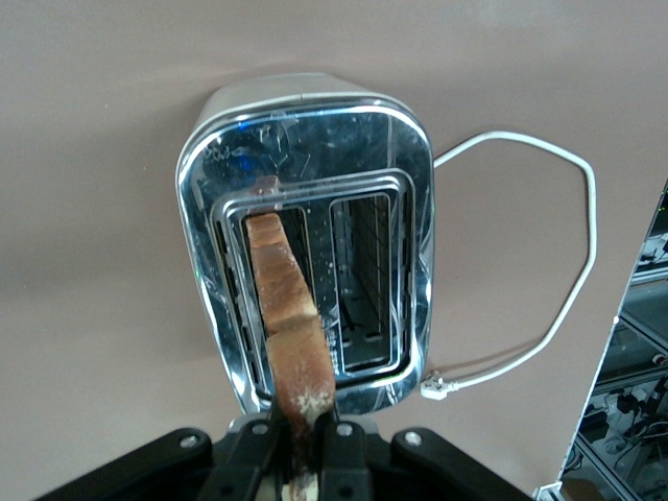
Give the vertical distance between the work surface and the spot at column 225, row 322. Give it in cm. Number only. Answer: 18
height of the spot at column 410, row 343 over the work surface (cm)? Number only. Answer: 18
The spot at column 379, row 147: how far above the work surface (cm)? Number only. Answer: 18
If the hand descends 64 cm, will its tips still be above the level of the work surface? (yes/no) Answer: no
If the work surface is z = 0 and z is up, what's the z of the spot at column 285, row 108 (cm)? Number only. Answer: 18
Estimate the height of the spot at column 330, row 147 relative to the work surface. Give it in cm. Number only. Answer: 18
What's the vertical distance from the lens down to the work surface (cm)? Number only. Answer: 40
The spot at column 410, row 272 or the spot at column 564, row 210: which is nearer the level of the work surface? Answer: spot at column 564, row 210
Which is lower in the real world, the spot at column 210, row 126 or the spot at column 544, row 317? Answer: spot at column 544, row 317
